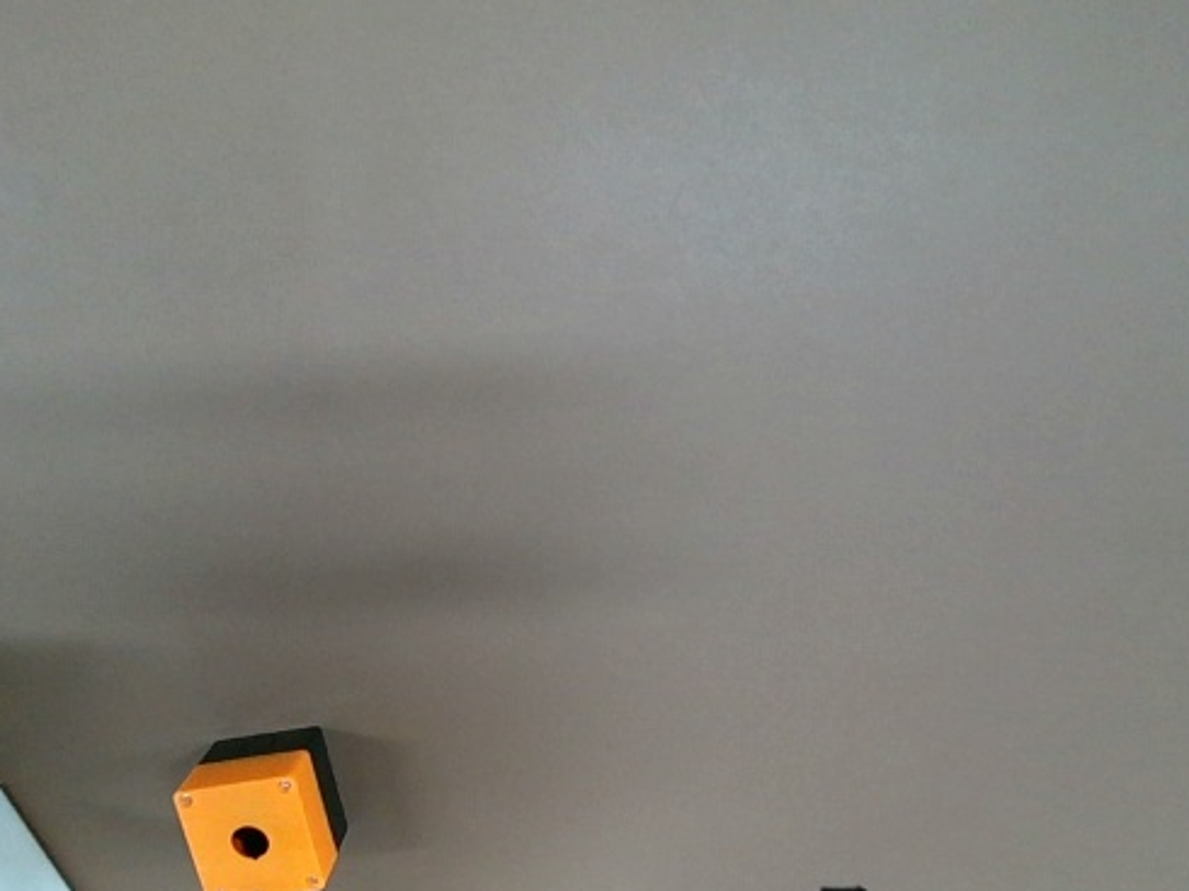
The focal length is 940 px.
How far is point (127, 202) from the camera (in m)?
0.502
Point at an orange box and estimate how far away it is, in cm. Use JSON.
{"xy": [263, 836], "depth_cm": 56.5}
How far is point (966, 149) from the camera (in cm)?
50.4
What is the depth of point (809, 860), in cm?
63.7
